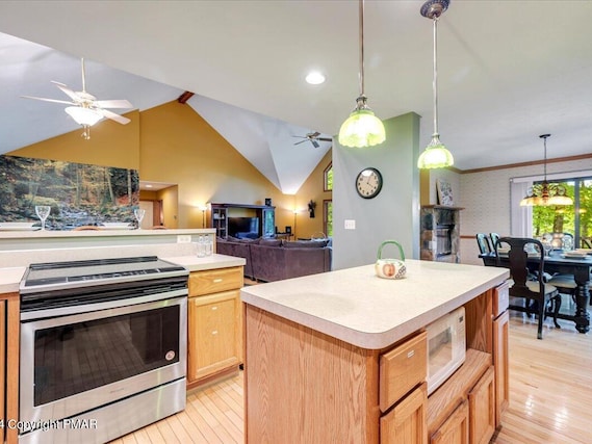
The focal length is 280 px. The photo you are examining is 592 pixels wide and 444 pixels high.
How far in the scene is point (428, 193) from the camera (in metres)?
5.61

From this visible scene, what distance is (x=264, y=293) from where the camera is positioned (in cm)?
119

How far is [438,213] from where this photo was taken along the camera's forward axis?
5.71 meters

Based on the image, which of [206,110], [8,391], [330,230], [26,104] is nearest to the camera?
[8,391]

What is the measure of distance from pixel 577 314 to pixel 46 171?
979 centimetres

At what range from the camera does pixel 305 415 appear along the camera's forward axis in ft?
3.23

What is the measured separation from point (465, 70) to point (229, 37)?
72.1 inches

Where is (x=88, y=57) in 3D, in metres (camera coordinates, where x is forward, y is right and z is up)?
(2.10, -1.52, 1.21)

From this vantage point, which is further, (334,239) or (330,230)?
(330,230)

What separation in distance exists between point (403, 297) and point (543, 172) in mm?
6269

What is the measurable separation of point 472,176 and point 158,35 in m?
6.68

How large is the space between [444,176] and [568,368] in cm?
445

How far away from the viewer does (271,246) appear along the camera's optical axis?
5537 mm

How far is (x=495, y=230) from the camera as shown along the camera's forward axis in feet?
19.7

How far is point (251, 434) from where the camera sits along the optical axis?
1224 mm

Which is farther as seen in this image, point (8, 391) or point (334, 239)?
point (334, 239)

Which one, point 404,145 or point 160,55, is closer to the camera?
point 160,55

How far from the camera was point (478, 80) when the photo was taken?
243cm

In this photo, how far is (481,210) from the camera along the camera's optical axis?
20.4 ft

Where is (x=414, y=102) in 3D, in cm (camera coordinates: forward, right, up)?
(285, 120, 121)

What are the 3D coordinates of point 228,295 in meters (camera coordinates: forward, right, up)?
(2.15, -0.51, -0.56)

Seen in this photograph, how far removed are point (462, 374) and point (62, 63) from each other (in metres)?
6.05

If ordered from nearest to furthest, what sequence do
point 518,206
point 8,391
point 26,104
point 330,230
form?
point 8,391 < point 26,104 < point 518,206 < point 330,230
